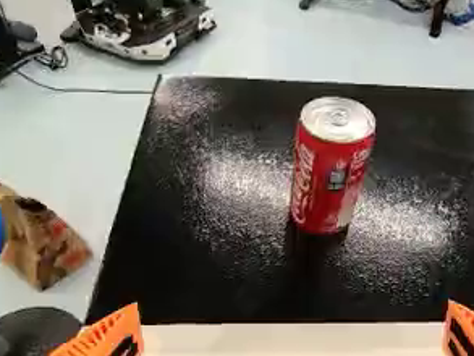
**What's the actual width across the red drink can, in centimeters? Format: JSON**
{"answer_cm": 5.3}

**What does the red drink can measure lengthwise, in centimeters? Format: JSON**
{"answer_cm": 11.5}

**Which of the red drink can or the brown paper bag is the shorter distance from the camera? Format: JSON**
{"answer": "red drink can"}

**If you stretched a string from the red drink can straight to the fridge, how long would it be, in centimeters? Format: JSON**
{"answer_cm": 11.7}

